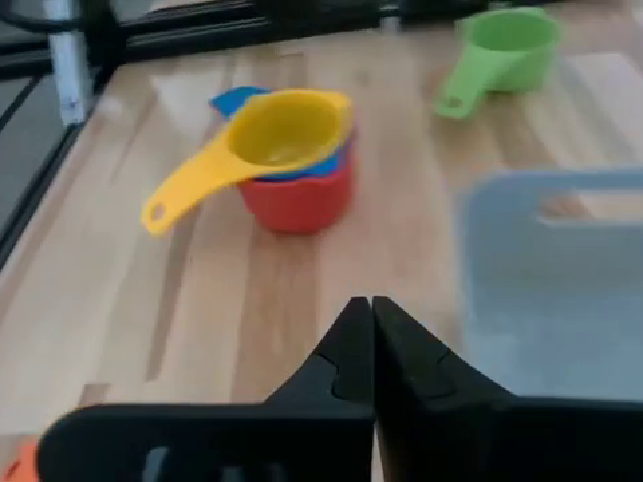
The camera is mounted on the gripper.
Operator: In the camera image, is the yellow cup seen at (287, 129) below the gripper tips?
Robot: No
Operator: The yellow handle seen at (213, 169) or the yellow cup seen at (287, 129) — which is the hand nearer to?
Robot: The yellow handle
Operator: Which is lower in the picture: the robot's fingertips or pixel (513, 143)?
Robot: The robot's fingertips
